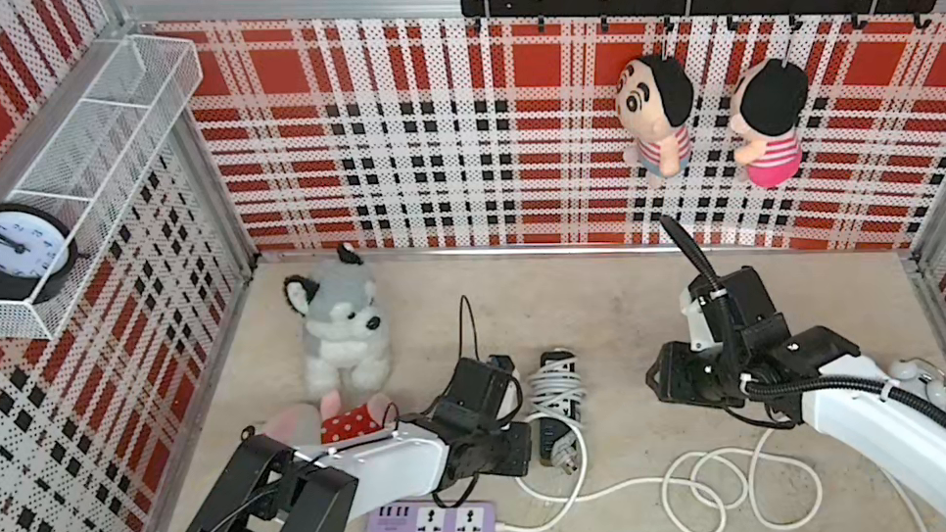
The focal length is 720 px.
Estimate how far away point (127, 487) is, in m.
0.942
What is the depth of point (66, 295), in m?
0.688
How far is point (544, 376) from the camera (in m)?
1.002
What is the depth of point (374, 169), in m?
1.157
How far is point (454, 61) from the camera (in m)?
1.006
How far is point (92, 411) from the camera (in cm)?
87.4
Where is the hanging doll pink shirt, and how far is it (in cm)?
(765, 132), 98.5 cm
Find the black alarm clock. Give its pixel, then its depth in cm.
(24, 252), 65.4 cm
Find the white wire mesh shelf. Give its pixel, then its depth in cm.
(121, 104), 80.2 cm
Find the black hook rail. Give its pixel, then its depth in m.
(796, 4), 0.909 m
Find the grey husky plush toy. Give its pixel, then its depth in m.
(346, 354), 0.997 m
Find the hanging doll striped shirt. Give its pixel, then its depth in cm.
(654, 94), 92.9 cm
